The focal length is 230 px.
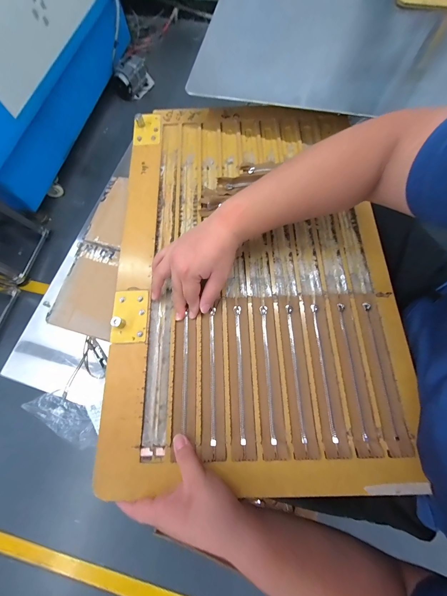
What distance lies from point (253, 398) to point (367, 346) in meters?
0.189

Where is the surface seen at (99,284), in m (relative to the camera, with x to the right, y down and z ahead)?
(-0.215, -0.023, 0.397)

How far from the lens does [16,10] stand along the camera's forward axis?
956 millimetres

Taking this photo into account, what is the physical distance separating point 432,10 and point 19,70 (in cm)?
154.7

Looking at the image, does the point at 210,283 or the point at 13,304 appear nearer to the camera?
the point at 210,283

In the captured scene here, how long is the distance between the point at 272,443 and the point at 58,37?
6.197ft

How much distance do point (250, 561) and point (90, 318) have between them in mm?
383

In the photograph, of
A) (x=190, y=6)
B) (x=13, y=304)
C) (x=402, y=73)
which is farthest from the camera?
(x=190, y=6)

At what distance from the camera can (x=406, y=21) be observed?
47.9 centimetres

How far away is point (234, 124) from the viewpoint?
48.1 centimetres

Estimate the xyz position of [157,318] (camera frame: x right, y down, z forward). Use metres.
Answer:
(-0.106, 0.033, 0.369)

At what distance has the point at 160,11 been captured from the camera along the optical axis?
1.751 m

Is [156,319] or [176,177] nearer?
[156,319]

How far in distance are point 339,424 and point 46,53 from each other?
73.78 inches

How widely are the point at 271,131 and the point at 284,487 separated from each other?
2.048 ft

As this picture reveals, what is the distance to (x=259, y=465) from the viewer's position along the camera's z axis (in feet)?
0.976

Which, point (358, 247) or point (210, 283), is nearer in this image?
point (210, 283)

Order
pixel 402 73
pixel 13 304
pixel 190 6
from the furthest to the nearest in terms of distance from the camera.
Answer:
pixel 190 6 > pixel 13 304 > pixel 402 73

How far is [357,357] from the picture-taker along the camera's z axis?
1.119ft

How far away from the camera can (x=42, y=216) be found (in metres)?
1.314

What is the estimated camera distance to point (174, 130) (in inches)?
18.73

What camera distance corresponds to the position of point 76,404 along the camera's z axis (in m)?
0.514

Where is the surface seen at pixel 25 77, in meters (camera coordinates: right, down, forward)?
(-0.926, -1.033, 1.068)
